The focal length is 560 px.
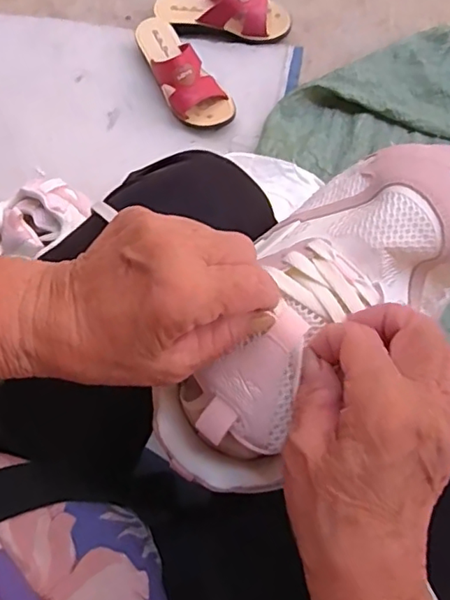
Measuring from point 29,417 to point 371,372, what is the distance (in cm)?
22.9

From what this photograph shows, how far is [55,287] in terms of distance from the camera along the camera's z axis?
251 mm

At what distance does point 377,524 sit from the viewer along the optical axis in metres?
0.22

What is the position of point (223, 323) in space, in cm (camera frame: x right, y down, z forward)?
(0.0, 1.1, 26.2)

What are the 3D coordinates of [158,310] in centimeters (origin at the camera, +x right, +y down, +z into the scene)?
(-2.7, 0.4, 22.6)

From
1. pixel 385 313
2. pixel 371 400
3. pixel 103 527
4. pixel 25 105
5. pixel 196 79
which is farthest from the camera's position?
pixel 25 105

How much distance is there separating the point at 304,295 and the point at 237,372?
0.05 metres

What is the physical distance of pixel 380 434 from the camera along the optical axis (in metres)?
0.22

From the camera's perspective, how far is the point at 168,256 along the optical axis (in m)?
0.23

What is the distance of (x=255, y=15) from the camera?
0.89m

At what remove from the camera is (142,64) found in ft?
2.96

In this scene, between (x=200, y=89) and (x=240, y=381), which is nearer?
(x=240, y=381)

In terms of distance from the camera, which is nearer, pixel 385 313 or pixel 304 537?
pixel 304 537

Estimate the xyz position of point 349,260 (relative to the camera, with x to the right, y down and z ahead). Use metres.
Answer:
(0.067, -0.022, 0.295)

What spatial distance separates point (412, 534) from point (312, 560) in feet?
0.13

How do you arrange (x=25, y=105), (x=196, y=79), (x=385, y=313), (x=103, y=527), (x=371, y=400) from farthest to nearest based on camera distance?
(x=25, y=105)
(x=196, y=79)
(x=103, y=527)
(x=385, y=313)
(x=371, y=400)

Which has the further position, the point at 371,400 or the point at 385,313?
the point at 385,313

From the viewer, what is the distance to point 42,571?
281 millimetres

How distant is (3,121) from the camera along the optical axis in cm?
91.4

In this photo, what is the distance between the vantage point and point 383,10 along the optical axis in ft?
3.05

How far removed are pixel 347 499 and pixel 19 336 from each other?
0.15 meters
